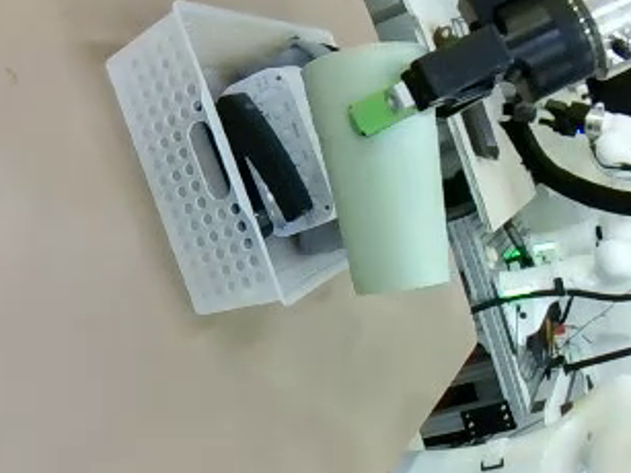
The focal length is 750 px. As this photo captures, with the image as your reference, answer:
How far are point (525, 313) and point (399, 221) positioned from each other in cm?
157.5

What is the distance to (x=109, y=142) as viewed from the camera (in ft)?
1.602

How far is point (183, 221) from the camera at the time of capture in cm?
50.6

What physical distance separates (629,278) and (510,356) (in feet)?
1.250

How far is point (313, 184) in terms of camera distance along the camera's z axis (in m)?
0.624

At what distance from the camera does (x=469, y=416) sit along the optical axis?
2.321 m

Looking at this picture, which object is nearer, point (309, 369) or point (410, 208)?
point (410, 208)

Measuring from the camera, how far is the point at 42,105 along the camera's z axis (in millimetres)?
436

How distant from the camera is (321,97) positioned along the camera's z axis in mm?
486

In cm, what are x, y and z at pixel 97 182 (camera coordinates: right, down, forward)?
(-13.8, -3.7, 46.5)

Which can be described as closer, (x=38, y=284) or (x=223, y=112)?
(x=38, y=284)

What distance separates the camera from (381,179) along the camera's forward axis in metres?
0.481

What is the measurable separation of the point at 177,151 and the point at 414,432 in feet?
1.545

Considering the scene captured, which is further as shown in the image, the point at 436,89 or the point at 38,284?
the point at 436,89

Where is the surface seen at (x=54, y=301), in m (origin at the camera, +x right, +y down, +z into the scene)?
(-0.145, 0.035, 0.399)

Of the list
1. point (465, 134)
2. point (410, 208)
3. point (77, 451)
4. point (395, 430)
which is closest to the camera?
point (77, 451)

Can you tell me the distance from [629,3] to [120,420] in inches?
16.54

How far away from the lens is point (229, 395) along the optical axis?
52.2 centimetres

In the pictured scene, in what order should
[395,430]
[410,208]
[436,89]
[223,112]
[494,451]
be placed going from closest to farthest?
[436,89]
[410,208]
[223,112]
[395,430]
[494,451]

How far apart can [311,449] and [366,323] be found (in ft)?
0.664

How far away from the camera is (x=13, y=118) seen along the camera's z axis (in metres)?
0.412

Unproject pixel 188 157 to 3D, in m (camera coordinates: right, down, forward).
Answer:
(-0.084, -0.054, 0.495)

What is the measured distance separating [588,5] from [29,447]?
42.7 centimetres
